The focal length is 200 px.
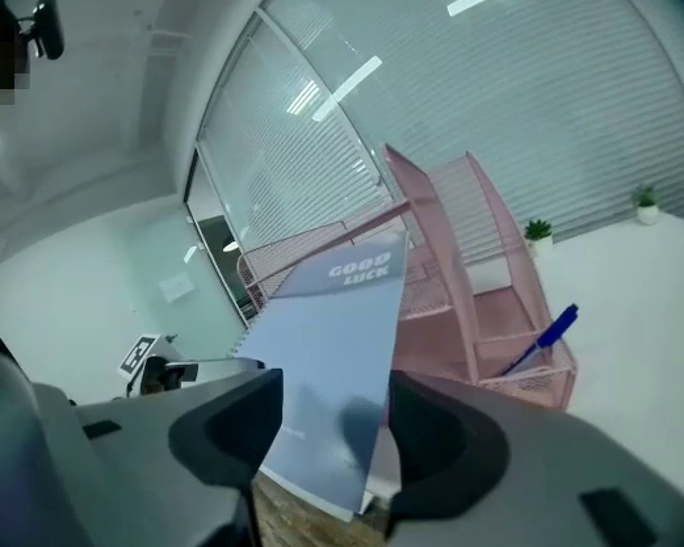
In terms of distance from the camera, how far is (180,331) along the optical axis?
1554 millimetres

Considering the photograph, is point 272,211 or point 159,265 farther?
point 159,265

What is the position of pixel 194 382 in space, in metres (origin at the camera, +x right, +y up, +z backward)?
(-0.141, -0.105, -0.149)

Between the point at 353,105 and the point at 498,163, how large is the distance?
0.499 metres

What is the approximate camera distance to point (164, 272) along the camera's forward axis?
5.258 feet

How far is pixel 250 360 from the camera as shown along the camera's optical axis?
6.46 inches

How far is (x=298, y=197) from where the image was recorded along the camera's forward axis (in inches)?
35.06

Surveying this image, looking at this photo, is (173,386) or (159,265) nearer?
(173,386)

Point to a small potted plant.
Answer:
[538,230]

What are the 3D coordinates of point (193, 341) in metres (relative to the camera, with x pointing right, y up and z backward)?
(-1.450, -0.670, -1.603)

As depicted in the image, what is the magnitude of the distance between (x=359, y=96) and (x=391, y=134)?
0.188 meters

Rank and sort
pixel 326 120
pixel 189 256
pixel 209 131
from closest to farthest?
pixel 326 120 < pixel 209 131 < pixel 189 256

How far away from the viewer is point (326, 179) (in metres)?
0.764

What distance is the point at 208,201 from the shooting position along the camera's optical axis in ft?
6.690

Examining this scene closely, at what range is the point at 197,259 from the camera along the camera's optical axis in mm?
1862

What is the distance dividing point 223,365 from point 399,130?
71.7 cm

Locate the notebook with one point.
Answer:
(342, 352)

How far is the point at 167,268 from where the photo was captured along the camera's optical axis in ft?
5.344

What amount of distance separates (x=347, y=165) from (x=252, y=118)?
67.5 centimetres
